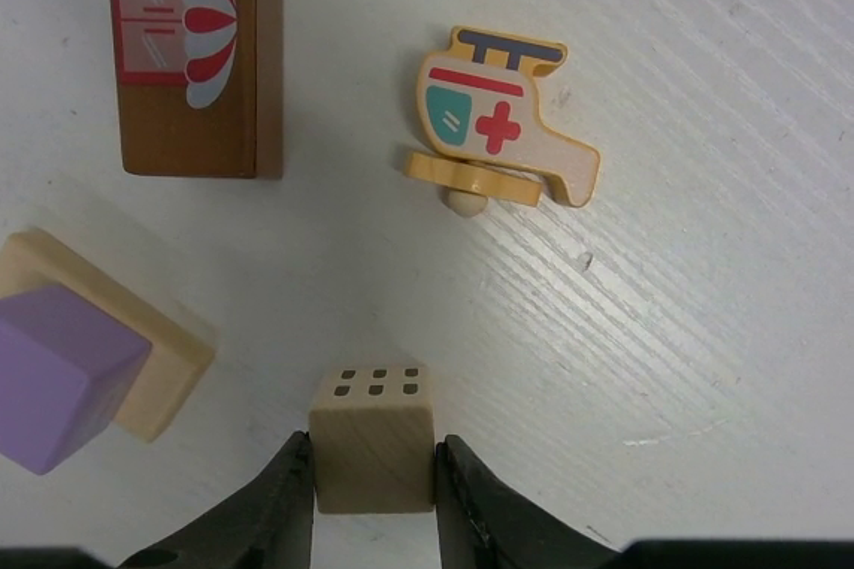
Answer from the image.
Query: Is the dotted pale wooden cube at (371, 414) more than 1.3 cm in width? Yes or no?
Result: yes
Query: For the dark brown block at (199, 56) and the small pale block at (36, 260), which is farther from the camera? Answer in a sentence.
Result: Comparing the dark brown block at (199, 56) with the small pale block at (36, 260), the object at greater depth is the small pale block.
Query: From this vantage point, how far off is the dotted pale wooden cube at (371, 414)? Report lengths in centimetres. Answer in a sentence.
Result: The z-distance from the camera to the dotted pale wooden cube at (371, 414) is 13.8 cm.
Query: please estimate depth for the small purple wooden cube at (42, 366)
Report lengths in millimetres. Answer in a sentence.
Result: From where the picture was taken, the small purple wooden cube at (42, 366) is about 124 mm away.
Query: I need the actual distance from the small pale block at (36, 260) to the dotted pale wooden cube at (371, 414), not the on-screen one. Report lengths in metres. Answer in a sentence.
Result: Between the small pale block at (36, 260) and the dotted pale wooden cube at (371, 414), the distance is 0.095 m.
